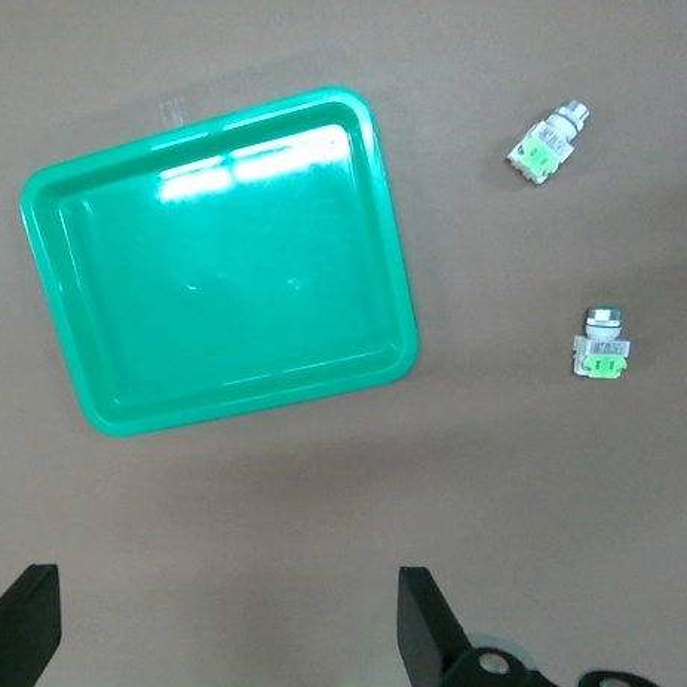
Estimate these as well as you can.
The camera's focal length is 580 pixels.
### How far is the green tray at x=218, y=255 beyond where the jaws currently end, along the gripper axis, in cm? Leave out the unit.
40.5

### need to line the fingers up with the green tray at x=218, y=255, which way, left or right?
left

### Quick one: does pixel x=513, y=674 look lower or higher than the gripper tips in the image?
lower

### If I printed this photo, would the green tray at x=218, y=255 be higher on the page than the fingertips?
yes

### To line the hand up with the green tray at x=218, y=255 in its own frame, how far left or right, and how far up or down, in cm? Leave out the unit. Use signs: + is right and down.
[-3.7, -13.0]

